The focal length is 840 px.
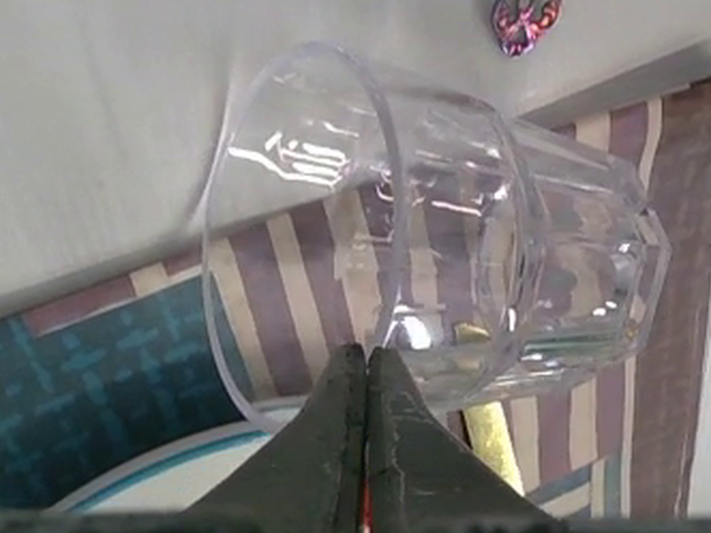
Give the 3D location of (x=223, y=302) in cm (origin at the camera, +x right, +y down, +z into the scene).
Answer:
(-3.5, 1.0, 22.6)

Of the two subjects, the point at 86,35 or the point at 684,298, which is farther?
the point at 684,298

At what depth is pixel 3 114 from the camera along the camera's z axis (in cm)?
18.3

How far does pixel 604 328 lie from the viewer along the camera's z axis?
0.738ft

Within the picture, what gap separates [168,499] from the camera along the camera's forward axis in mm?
231

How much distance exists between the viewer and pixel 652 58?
0.25 m

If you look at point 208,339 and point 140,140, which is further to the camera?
point 208,339

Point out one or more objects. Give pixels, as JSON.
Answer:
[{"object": "clear glass", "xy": [437, 230]}, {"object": "gold utensil", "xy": [491, 444]}]

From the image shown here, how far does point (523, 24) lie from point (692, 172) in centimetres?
8.8

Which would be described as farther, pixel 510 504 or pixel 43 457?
pixel 43 457

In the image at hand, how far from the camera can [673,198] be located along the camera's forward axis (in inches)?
10.67

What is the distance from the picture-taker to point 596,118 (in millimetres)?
242

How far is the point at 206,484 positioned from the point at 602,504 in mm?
194

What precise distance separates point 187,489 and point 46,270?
72 millimetres

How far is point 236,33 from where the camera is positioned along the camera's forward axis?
0.639 ft

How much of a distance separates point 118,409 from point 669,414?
0.22m

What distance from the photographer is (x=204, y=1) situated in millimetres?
188

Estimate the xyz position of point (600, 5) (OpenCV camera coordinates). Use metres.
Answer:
(0.069, -0.073, 0.232)
